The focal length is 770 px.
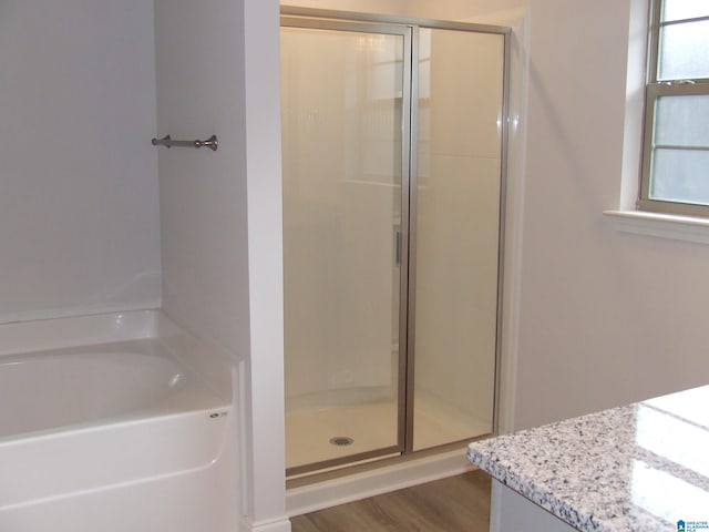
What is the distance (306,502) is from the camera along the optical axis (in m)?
2.85

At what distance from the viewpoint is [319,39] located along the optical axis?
299cm

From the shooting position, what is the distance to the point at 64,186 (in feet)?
10.2

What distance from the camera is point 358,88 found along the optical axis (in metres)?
3.09

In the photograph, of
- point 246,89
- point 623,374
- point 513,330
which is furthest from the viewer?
point 513,330

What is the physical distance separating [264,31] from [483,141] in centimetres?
125

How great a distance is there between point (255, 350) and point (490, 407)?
1358 mm

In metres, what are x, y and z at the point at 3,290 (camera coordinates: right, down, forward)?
(-1.39, 0.10, 3.05)

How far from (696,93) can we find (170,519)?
85.2 inches

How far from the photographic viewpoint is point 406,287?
10.3 ft

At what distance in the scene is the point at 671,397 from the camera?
4.38 ft

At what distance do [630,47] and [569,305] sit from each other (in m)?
0.96

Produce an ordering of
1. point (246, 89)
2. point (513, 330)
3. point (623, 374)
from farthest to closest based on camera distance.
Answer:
point (513, 330), point (623, 374), point (246, 89)

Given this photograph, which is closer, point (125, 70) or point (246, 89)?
point (246, 89)

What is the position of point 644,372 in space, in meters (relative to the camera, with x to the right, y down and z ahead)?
(1.00, 0.37, 2.65)

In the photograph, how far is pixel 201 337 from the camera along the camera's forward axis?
114 inches

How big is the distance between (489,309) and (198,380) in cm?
128

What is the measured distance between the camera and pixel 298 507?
2838 millimetres

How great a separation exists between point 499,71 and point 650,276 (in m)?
1.09

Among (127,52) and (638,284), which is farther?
(127,52)

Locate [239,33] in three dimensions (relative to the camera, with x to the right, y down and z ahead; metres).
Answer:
(-0.34, -0.69, 2.29)

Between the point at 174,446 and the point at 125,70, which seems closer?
the point at 174,446

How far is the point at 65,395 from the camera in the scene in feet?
9.87
